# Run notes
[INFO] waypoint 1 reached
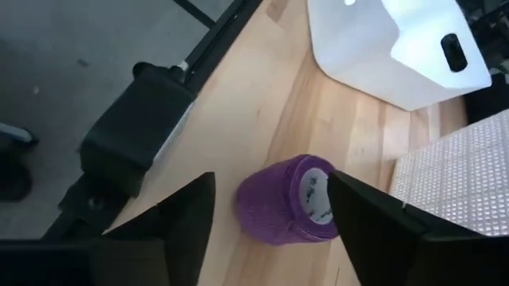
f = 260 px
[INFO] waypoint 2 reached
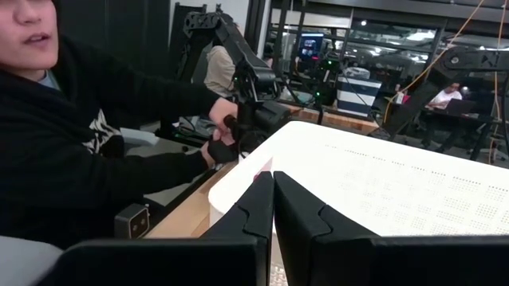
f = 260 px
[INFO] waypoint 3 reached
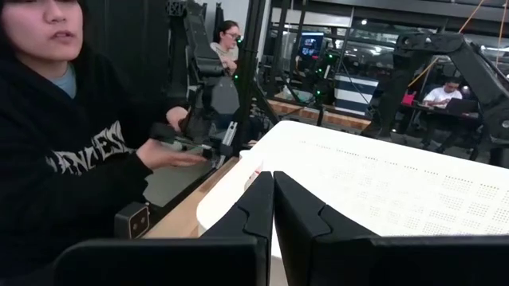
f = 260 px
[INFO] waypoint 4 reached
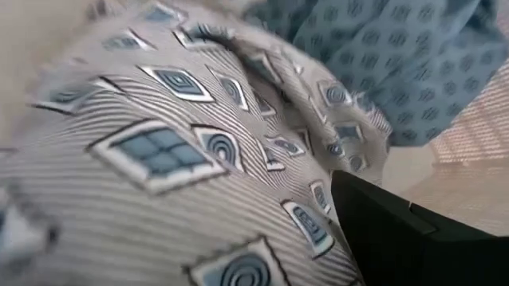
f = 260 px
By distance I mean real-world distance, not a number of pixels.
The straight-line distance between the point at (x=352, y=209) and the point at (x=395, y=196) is 1.4 centimeters.
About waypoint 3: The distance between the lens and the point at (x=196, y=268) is 3.4 centimeters.
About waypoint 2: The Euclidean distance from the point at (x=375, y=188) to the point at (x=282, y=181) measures 36.4 centimeters.
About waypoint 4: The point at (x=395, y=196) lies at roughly 8.1 centimeters from the camera.
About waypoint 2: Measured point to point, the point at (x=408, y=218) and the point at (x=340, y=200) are 10.0 centimeters apart.
